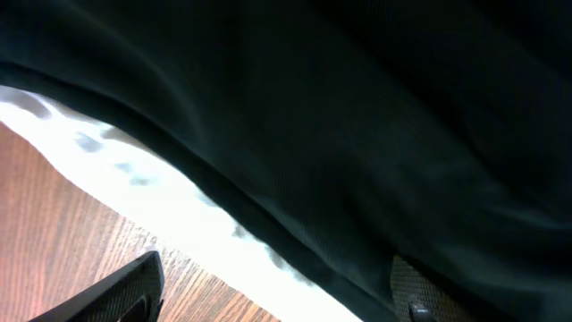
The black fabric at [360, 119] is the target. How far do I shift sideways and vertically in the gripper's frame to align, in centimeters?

Aligning the claw with the black fabric at [360, 119] in gripper coordinates takes 2.6 cm to the right and 4.3 cm up.

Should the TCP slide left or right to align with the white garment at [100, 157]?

For alignment with the white garment at [100, 157], the direction of travel is left.

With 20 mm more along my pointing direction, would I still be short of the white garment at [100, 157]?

Yes.

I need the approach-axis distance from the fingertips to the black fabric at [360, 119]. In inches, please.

The along-axis distance from the fingertips to the black fabric at [360, 119] works out to 0.9 in.

